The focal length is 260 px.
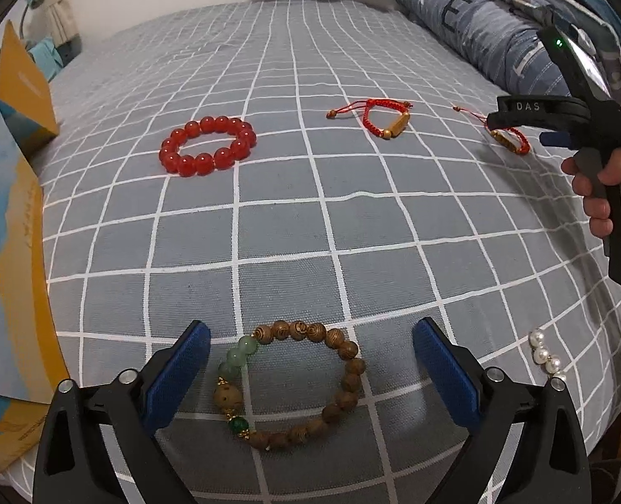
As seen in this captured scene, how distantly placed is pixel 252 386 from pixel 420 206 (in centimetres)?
14.0

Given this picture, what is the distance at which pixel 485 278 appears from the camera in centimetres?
12.9

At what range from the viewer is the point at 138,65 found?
374 mm

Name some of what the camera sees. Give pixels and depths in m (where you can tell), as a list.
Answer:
- grey checked bedsheet (313, 237): 0.135 m
- gold bar (397, 125): 0.189 m
- pearl string (546, 357)
- red bead bracelet (207, 146)

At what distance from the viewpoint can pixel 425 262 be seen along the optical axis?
0.433ft

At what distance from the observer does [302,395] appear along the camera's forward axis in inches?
3.71

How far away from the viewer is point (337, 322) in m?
0.113

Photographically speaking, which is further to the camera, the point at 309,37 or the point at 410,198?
the point at 309,37

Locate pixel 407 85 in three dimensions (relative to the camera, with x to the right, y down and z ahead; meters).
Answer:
(0.132, -0.227, 0.280)

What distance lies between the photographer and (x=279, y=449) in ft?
0.262

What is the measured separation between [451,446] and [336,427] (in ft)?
0.184

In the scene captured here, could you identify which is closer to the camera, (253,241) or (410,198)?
(253,241)

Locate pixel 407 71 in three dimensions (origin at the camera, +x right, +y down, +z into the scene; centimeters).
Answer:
(16.3, -30.3, 33.3)

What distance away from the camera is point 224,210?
141 millimetres

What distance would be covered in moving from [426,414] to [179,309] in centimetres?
12.4

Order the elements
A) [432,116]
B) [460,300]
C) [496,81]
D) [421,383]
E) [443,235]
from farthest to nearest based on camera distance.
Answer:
[496,81]
[432,116]
[443,235]
[460,300]
[421,383]

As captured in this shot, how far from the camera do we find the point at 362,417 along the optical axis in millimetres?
89

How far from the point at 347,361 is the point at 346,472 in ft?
0.164
